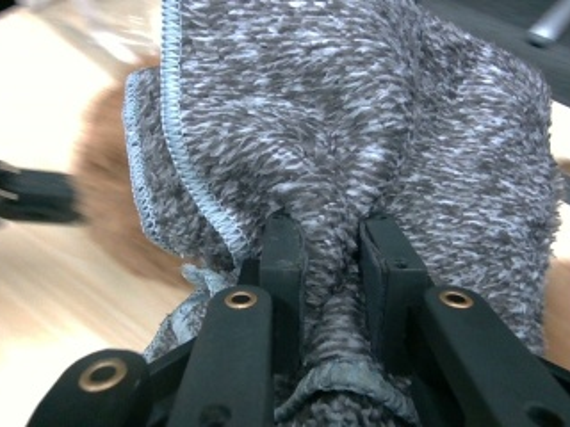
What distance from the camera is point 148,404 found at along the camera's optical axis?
0.061 metres

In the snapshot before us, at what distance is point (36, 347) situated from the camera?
0.240 metres

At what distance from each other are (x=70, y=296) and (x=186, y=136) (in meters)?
0.206

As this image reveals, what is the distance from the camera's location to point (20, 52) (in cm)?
38.0

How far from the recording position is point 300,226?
9.3 centimetres

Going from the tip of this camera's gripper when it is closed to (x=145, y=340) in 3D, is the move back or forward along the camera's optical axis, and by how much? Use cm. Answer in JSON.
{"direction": "forward", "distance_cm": 13.0}

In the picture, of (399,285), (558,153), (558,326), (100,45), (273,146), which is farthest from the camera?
(100,45)

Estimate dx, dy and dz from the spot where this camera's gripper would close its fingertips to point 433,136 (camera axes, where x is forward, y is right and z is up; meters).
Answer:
(0.009, 0.036, 0.031)

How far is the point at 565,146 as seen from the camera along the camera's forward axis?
0.324 meters

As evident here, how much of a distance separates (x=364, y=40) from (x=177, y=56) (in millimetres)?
55

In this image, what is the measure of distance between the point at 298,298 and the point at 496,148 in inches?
3.28

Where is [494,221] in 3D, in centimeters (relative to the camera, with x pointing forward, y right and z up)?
(10.2, 5.6, -0.2)

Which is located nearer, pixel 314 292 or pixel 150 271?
pixel 314 292

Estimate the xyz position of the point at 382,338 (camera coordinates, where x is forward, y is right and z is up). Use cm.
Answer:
(7.8, 2.0, -2.5)

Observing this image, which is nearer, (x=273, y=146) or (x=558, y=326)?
(x=273, y=146)

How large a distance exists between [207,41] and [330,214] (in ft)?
0.211

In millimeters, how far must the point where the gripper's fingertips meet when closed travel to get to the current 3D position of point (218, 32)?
68

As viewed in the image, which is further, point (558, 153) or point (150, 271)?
point (558, 153)

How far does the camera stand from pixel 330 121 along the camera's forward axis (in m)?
0.112

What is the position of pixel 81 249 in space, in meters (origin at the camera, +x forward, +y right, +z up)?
(0.273, -0.143, -0.026)

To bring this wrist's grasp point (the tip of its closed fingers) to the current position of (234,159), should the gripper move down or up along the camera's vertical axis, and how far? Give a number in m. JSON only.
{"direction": "up", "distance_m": 0.020}

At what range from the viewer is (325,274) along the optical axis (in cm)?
9.2

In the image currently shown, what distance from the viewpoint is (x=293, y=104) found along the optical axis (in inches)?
4.41

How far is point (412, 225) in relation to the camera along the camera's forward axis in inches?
4.01

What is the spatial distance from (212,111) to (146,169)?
0.095ft

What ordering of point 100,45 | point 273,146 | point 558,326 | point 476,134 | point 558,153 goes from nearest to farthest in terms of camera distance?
point 273,146 < point 476,134 < point 558,326 < point 558,153 < point 100,45

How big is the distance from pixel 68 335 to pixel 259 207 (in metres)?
0.209
